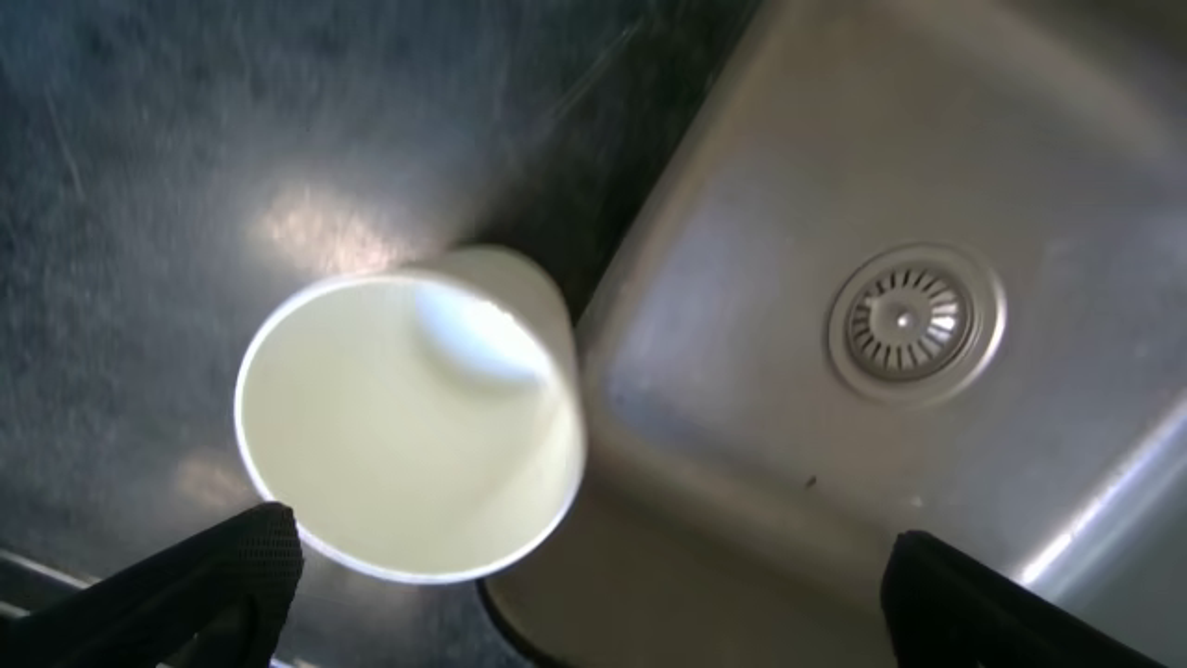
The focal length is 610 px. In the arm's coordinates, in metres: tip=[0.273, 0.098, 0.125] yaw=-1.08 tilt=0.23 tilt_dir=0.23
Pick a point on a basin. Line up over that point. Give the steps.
Basin: pixel (933, 136)
Where the gripper would land: (599, 304)
Error right in the picture: about 0.101 m
Error up in the picture: about 0.051 m
Picture right, in the arm's axes = (cos(yaw), sin(yaw)) = (cos(-1.08), sin(-1.08)) = (0.471, -0.882)
Picture up, in the arm's axes = (-sin(yaw), cos(yaw)) = (0.882, 0.471)
Move = error right * picture right + error up * picture up = 0.101 * (0.471, -0.882) + 0.051 * (0.882, 0.471) = (0.093, -0.065) m
Target = tip + move = (0.273, 0.098) + (0.093, -0.065) = (0.366, 0.033) m
Distance to move = sqrt(0.093^2 + (-0.065)^2) = 0.113 m
Lined up already (within 0.02 m)? 0.113 >= 0.02, so no
